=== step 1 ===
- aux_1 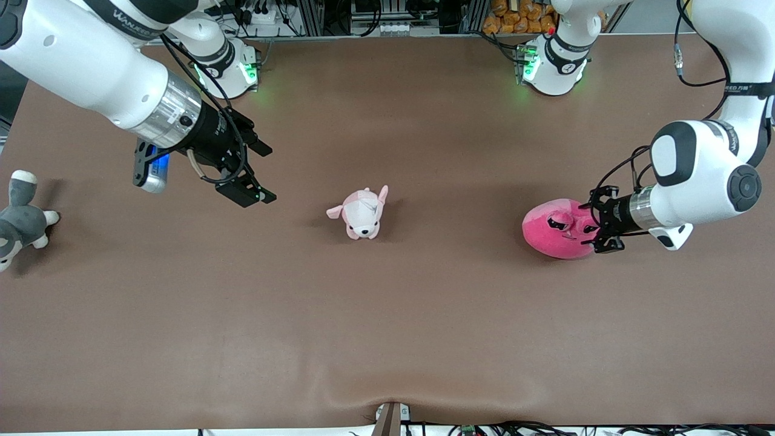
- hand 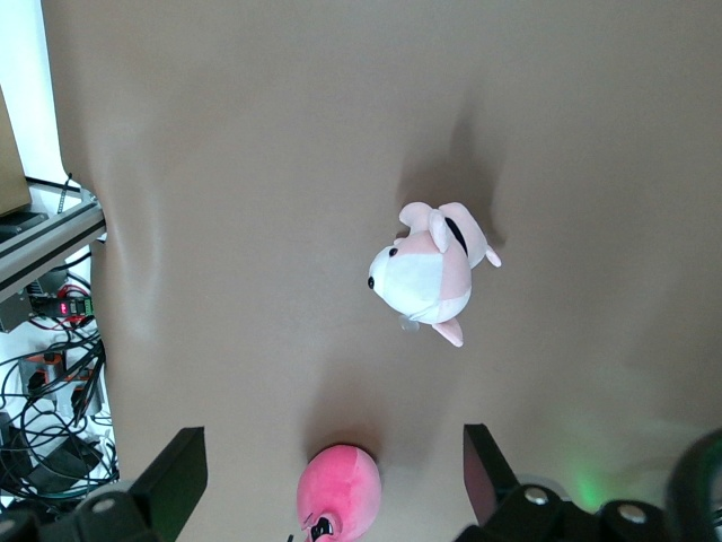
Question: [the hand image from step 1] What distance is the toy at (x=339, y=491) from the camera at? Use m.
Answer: The depth is 0.730 m.

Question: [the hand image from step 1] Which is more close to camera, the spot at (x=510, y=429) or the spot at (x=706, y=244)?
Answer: The spot at (x=706, y=244), by the look of it.

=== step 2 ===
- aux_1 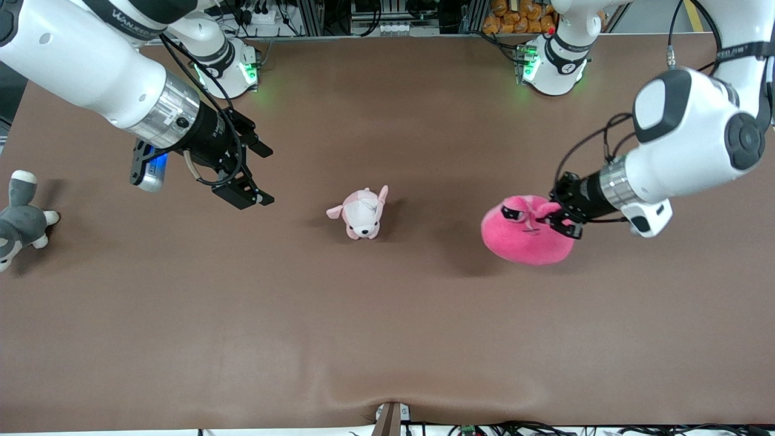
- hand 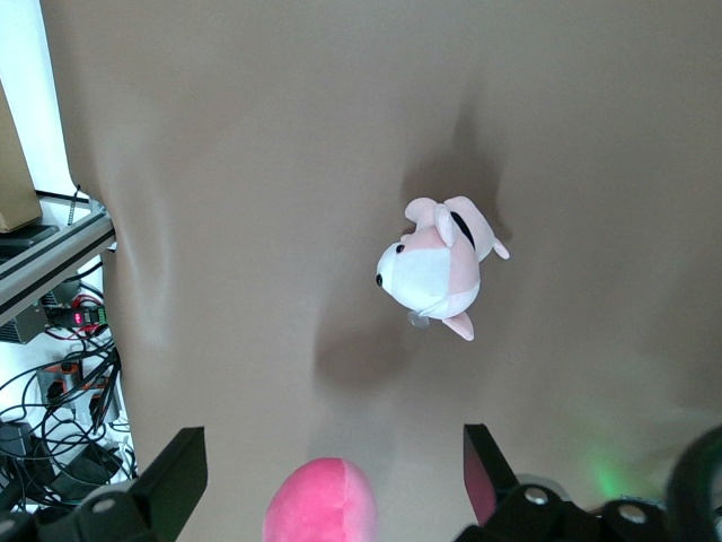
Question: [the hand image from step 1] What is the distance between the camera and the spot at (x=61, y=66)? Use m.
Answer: The camera is 0.541 m from the spot at (x=61, y=66).

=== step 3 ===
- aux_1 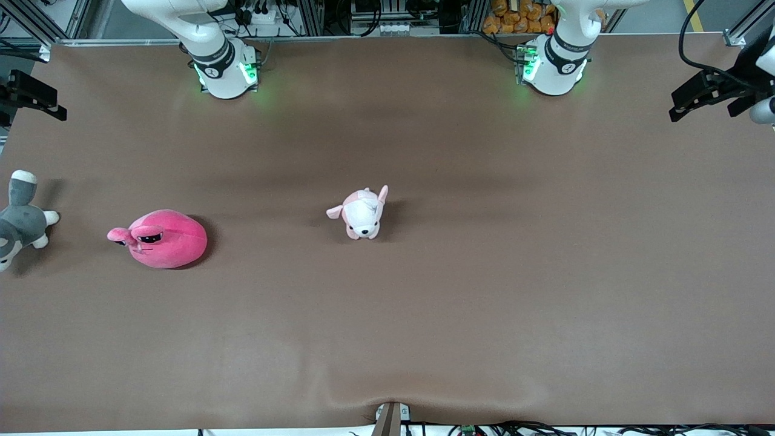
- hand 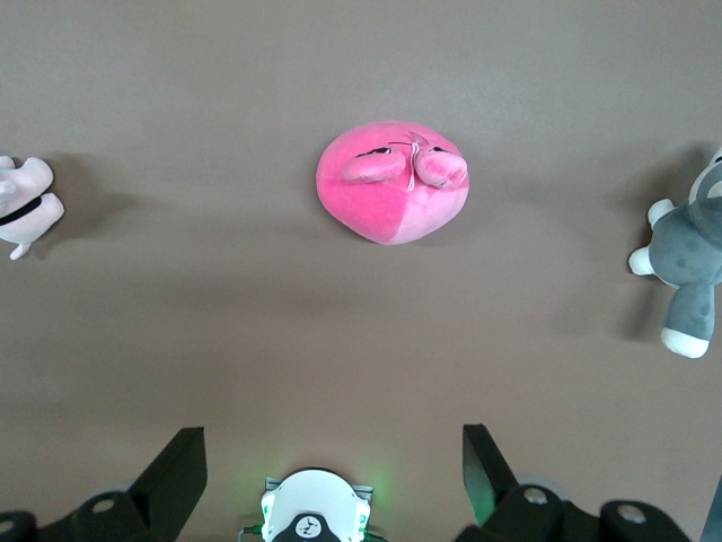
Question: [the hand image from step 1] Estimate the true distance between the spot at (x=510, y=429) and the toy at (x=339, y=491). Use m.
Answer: Roughly 0.315 m.

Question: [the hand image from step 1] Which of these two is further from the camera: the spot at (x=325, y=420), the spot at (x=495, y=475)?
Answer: It would be the spot at (x=325, y=420).

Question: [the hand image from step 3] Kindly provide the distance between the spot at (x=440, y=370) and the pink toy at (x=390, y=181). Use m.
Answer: 0.352 m or so.

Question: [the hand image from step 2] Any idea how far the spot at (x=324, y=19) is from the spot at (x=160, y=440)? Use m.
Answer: About 0.829 m, straight-line.

